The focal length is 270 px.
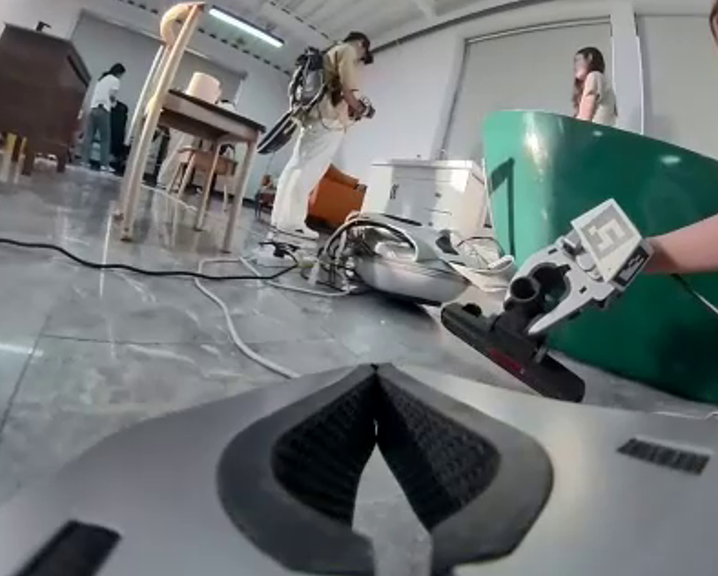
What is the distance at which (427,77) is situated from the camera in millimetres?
2471

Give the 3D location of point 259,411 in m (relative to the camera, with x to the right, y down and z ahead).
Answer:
(-0.029, 0.037, 0.080)

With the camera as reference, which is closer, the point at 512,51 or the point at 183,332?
the point at 183,332

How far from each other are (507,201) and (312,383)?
810 mm

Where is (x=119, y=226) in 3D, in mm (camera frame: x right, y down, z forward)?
(-752, -156, 701)

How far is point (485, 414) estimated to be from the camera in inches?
2.97

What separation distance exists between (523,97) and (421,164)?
126.3cm

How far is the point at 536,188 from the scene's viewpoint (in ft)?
1.985

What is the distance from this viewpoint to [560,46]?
5.055 feet

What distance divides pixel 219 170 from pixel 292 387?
2.594 meters

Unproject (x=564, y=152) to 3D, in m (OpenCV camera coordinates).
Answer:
(0.508, -0.315, 0.522)

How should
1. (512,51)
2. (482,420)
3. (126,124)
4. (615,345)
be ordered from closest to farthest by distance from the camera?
(482,420) < (615,345) < (512,51) < (126,124)

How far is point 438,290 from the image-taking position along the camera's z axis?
66.0 cm

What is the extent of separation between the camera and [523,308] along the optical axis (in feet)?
1.164

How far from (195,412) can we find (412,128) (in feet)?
10.411

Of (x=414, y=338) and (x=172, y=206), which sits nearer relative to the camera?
(x=414, y=338)

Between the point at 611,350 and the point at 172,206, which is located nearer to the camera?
the point at 611,350

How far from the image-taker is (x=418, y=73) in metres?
2.555

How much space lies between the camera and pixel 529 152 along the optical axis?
59.8 cm

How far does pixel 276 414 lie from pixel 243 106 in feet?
18.049

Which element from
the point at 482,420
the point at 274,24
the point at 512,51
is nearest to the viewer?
the point at 482,420

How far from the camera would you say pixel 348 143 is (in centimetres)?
339.3

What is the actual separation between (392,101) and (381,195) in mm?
1579
